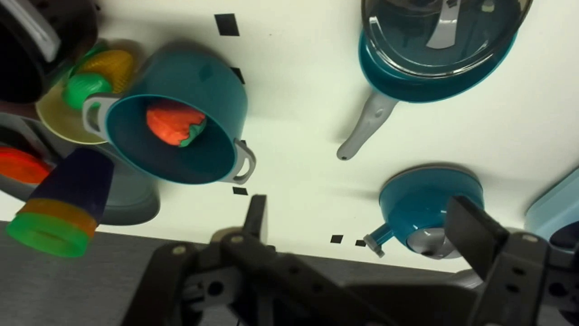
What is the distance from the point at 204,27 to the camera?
0.958 feet

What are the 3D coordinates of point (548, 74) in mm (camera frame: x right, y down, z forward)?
(233, -81, 301)

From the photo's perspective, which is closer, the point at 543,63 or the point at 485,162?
the point at 543,63

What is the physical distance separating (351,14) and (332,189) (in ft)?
0.814

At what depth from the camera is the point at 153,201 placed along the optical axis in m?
0.469

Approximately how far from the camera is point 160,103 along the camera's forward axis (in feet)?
1.044

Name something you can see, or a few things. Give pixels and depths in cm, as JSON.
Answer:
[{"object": "lid", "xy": [468, 43], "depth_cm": 26.0}, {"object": "toy strawberry", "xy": [172, 122], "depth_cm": 32.2}, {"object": "blue pot", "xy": [217, 95], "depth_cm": 28.1}, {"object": "pan", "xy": [425, 92], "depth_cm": 30.3}]

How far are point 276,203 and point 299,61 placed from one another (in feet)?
0.823

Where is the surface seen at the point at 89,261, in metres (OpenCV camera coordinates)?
(-0.586, 0.285, 0.969)

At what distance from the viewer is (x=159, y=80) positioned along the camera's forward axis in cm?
26.6

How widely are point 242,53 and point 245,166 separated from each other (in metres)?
0.166

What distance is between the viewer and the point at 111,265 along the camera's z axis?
0.976 metres

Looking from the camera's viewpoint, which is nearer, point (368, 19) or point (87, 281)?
point (368, 19)

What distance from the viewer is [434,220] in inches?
14.80

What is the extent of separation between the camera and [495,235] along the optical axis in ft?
0.408

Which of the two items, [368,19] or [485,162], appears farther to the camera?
[485,162]

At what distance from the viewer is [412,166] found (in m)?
0.411

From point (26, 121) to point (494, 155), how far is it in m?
0.538
